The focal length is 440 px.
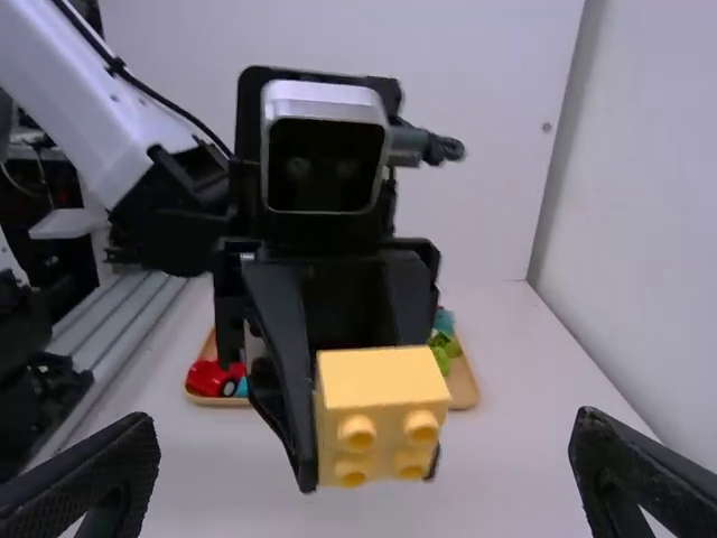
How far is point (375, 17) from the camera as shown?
70.2cm

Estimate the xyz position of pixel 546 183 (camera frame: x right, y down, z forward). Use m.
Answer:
(0.366, -0.179, 0.859)

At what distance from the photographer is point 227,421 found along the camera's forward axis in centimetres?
51.2

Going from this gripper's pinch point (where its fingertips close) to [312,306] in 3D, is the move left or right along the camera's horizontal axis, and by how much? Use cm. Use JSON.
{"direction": "left", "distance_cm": 2.1}

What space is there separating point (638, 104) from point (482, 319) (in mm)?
392

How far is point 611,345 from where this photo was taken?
0.652m

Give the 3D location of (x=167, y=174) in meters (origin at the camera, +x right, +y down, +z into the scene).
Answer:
(-0.110, -0.057, 0.249)

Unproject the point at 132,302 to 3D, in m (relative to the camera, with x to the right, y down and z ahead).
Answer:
(-0.357, 0.044, 0.686)

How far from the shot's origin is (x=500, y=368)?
0.635m

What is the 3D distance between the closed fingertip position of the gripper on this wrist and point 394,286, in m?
0.085

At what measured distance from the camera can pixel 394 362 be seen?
0.390ft

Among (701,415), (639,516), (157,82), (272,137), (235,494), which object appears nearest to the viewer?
(639,516)

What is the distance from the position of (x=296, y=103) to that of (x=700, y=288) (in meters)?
0.546

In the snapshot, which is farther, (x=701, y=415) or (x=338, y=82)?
(x=701, y=415)

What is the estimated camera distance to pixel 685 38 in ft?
1.726

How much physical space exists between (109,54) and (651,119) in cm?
62.7

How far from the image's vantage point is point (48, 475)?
66 millimetres

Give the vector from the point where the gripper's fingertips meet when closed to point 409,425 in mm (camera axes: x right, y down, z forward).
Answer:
(12, 2, 13)

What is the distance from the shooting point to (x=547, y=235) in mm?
862

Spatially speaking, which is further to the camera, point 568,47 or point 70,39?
point 568,47

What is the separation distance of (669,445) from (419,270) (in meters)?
0.543

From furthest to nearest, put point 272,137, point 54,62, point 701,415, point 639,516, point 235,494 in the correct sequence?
point 701,415
point 235,494
point 54,62
point 272,137
point 639,516

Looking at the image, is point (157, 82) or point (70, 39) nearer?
point (70, 39)

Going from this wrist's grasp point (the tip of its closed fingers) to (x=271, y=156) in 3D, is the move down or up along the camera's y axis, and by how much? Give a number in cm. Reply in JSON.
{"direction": "up", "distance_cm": 7.5}

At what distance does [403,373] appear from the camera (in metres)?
0.115

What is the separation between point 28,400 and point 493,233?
0.762 meters

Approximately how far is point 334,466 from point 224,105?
0.749 m
